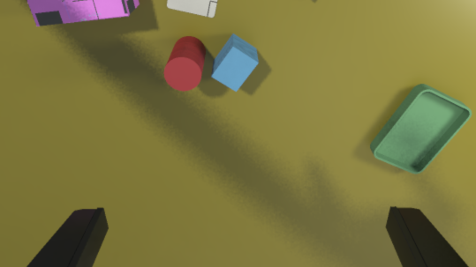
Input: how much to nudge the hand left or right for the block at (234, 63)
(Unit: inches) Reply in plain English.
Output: The arm's lateral step to align the jaws with the block at (234, 63) is 0.5 in left.
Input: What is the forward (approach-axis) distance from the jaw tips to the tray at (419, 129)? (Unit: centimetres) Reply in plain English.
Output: The along-axis distance from the fingertips to the tray at (419, 129) works out to 32.1 cm.
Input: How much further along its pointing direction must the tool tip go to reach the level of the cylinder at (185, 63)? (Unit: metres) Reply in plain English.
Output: The approach depth from the fingertips to the cylinder at (185, 63) is about 0.249 m.
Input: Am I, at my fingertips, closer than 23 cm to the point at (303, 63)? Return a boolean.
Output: False
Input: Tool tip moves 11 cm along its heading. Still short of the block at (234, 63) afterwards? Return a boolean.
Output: True
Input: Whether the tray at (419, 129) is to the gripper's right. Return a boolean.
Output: True
